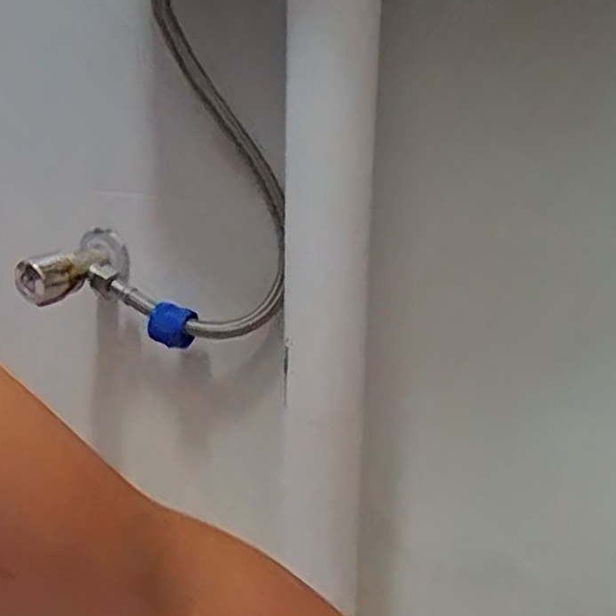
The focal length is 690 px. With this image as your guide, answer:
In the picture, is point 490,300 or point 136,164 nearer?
point 490,300

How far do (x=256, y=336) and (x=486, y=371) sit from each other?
16.9 centimetres

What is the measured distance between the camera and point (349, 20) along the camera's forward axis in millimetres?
358

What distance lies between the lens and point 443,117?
0.51 m

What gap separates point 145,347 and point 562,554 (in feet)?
1.13

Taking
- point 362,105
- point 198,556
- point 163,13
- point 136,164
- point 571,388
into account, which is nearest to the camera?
point 198,556

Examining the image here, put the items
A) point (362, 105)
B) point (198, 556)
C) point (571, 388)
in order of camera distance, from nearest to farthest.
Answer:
point (198, 556) < point (362, 105) < point (571, 388)

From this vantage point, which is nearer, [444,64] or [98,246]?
[444,64]

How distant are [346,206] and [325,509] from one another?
0.24 meters

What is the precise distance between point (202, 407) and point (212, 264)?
11.3 cm

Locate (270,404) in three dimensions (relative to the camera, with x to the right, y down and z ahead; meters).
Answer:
(-0.028, 0.071, 0.508)

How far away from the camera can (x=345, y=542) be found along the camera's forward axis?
1.634ft

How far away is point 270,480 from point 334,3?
0.33 m

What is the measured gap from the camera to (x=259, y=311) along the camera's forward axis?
0.47 meters

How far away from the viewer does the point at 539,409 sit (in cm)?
48.5

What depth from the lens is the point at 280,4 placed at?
36.7 centimetres

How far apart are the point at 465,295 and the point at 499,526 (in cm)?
17.3

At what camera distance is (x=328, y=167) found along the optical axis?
14.94 inches

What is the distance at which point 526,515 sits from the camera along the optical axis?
49.0 cm

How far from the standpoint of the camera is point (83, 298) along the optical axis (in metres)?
0.56

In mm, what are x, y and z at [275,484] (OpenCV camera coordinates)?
(-25, 133, 517)

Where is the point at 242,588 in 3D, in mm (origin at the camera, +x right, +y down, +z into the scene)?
(-26, 113, 275)
